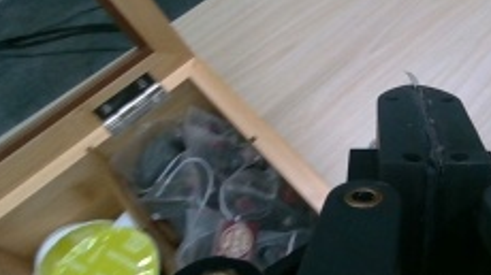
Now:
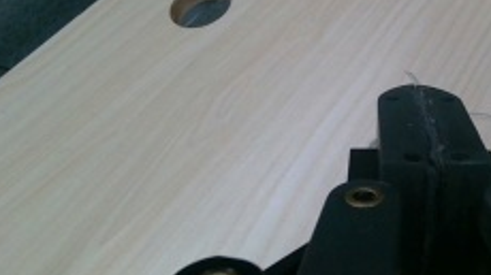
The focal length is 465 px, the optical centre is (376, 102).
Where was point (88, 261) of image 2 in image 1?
[364, 60]
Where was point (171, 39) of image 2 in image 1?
out of view
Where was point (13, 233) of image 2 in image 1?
[309, 38]
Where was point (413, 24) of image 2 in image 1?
out of view
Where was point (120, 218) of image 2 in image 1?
[385, 38]
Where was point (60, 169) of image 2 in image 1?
[338, 4]
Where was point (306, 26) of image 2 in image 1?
out of view
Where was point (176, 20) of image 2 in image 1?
out of view
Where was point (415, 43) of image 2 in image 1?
out of view
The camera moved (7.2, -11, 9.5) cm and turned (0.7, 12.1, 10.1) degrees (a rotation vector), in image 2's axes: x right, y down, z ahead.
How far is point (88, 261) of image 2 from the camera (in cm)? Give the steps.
In image 1: (364, 60)
Lens distortion: small
Without the rotation = (364, 60) rotated by (-0.7, -12.1, -10.1) degrees = (257, 76)
Shift in y = 76 − 261 = -185 px
Pixels from centre = 76 − 102 = -26 px
Depth = (focal length × move down − pixels from centre × move ahead) ÷ shift = (465 × (-11) − (-26) × 9.5) ÷ (-185) = (-5115 − (-247)) ÷ (-185) = -4868 ÷ (-185) = 26.3 cm
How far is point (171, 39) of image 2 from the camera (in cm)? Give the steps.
In image 1: out of view, so can't triangulate
Depth ≈ 35.4 cm
